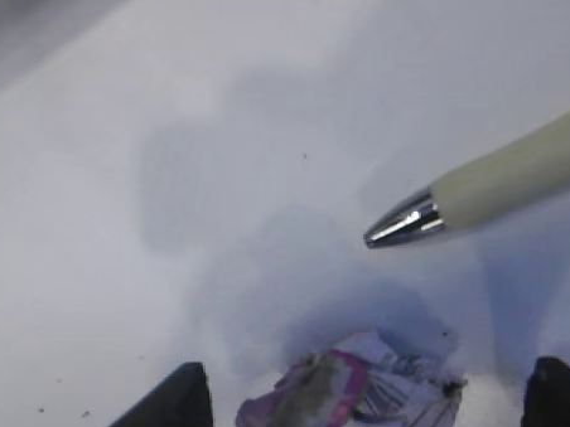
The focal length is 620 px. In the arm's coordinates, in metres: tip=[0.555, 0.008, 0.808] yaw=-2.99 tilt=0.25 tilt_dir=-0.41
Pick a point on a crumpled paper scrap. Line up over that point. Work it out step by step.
Crumpled paper scrap: pixel (349, 425)
Where the gripper would land: (363, 377)
Error right in the picture ~ 0.001 m
Error up in the picture ~ -0.003 m
Picture right, in the arm's axes = (cos(yaw), sin(yaw)) = (cos(-2.99), sin(-2.99)) = (-0.989, -0.151)
Picture up, in the arm's axes = (-sin(yaw), cos(yaw)) = (0.151, -0.989)
Move = error right * picture right + error up * picture up = 0.001 * (-0.989, -0.151) + (-0.003) * (0.151, -0.989) = (-0.001, 0.003) m
New position = tip + move = (0.555, 0.008) + (-0.001, 0.003) = (0.554, 0.011) m
Length of the move = sqrt((-0.001)**2 + 0.003**2) = 0.003 m
Lined up before moving (within 0.02 m)? 0.003 < 0.02, so yes
